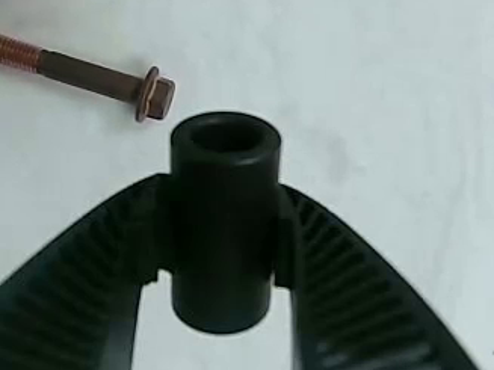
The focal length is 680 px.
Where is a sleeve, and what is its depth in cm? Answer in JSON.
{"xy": [225, 197], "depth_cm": 12.6}
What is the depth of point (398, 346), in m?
0.091
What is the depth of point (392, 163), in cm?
25.4
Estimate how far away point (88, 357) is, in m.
0.089
